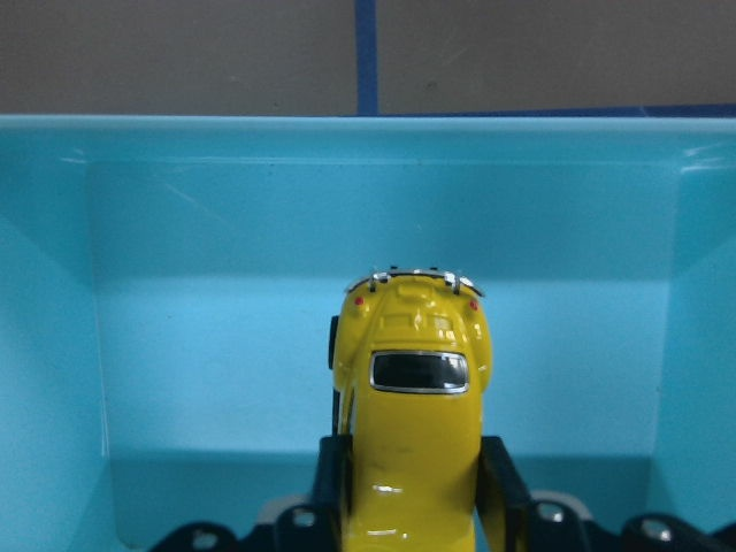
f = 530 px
Input: In this picture, how far from the camera is pixel x=268, y=473? Report lengths in meters. Digits only.
Output: 0.294
Input: Farther one, pixel x=403, y=92 or pixel x=353, y=420?
Output: pixel x=403, y=92
Input: closer to camera: pixel x=544, y=219 or pixel x=702, y=132?
Output: pixel x=702, y=132
Input: Where along the depth axis is pixel x=323, y=244, counting from the camera? Report lengths in meters. Digits only.
Output: 0.272
Input: what is distance of pixel x=230, y=409 to the camera
Report lengths in meters. Digits only.
Output: 0.289
